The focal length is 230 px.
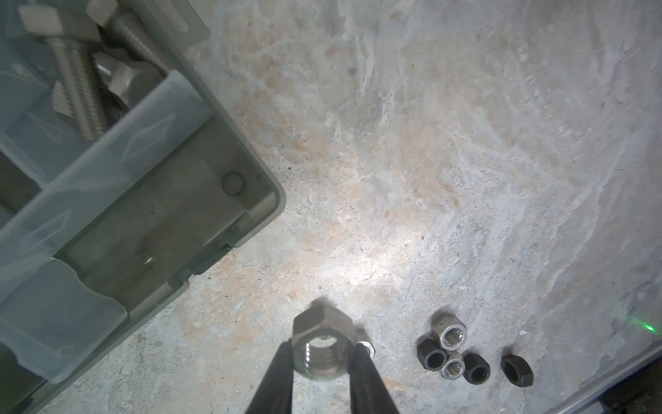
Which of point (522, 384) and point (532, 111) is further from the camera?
point (522, 384)

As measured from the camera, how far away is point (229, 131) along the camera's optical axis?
0.484 feet

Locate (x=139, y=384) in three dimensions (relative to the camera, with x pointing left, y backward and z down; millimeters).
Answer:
(142, -182, 121)

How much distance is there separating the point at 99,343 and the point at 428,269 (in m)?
0.256

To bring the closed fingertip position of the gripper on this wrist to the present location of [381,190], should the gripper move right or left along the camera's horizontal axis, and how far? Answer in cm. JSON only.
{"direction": "right", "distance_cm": 4.6}

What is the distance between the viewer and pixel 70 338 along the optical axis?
16.7cm

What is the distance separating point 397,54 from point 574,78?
13.6 cm

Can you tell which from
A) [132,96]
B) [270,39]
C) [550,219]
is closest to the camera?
[132,96]

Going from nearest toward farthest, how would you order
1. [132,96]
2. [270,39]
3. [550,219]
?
[132,96] → [270,39] → [550,219]

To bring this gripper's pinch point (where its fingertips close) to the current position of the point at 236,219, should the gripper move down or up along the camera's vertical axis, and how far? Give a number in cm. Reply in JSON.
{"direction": "up", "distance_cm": 5.1}

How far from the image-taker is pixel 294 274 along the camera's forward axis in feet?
0.578

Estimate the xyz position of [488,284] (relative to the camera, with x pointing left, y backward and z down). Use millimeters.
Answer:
(-145, -199, 53)

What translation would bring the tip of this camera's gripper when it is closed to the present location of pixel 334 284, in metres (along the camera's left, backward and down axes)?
(-0.012, -0.088, -0.003)

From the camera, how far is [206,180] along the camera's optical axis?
15.2 centimetres

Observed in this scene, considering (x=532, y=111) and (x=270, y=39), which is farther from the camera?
(x=532, y=111)

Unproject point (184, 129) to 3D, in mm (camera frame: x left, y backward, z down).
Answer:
(81, -138, -50)

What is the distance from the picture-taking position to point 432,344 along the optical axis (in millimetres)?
198

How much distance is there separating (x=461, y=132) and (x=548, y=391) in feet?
0.872

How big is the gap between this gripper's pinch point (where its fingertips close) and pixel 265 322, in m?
0.101

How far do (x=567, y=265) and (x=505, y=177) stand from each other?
0.104 metres

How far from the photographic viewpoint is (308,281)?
179mm

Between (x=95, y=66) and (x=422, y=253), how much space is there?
0.226 metres

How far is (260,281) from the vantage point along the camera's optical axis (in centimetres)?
17.4

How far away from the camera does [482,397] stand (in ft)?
0.743

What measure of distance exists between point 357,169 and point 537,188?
0.491 ft

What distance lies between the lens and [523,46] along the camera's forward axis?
0.525 feet
